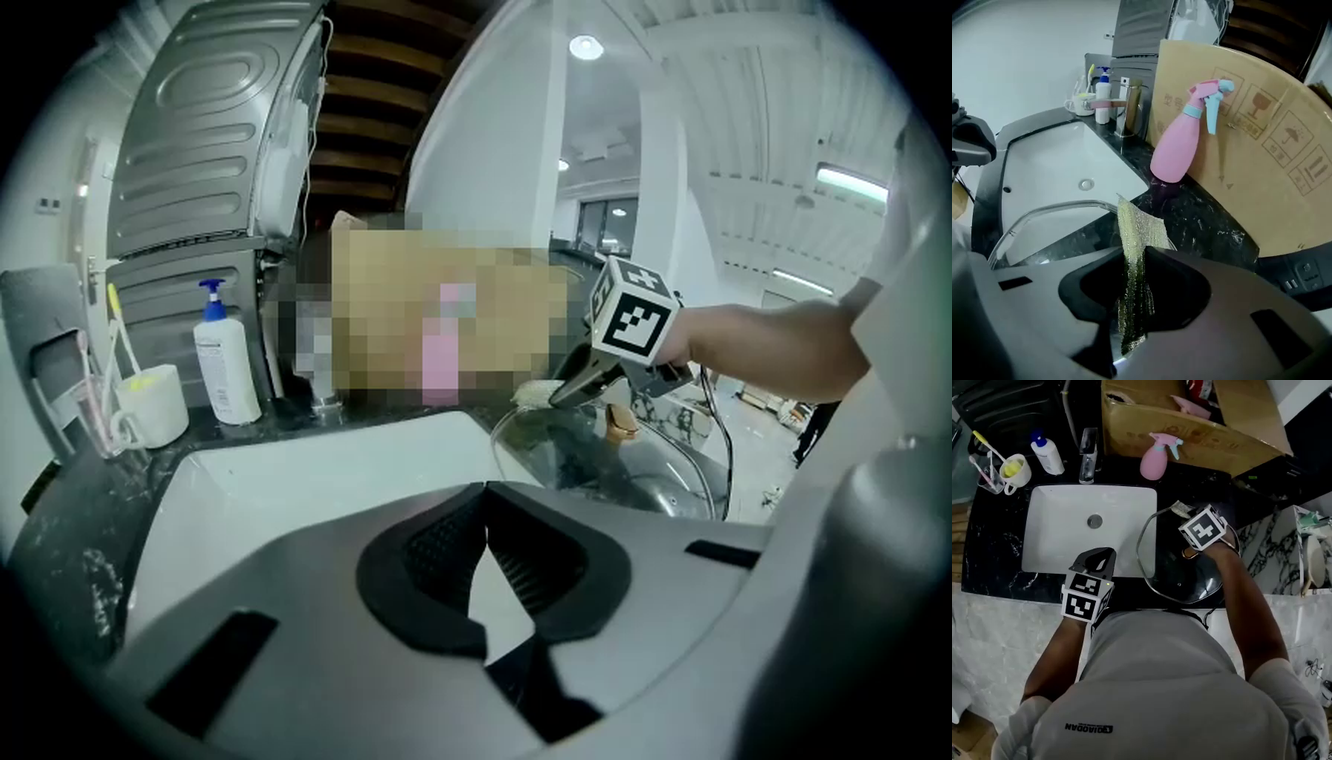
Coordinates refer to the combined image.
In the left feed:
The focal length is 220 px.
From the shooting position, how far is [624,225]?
4.72m

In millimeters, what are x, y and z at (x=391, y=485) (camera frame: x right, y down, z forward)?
(-91, 117, 215)

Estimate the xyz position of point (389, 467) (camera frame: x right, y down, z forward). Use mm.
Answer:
(-103, 107, 239)

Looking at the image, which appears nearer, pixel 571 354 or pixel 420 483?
pixel 420 483

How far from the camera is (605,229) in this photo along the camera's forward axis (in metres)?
5.22

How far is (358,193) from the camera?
1.47 meters

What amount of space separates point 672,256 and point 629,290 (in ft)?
4.42

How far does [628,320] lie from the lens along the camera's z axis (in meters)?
0.17

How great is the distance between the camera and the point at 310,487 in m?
0.19

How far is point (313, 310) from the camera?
256 millimetres

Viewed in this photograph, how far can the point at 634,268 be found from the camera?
179 millimetres

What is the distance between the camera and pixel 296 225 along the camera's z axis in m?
0.60

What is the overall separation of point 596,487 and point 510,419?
0.16 meters

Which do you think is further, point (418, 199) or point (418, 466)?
point (418, 199)

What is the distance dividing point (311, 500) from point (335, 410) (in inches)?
6.32

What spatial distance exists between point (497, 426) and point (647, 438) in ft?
0.85

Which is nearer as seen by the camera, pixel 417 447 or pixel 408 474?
pixel 408 474
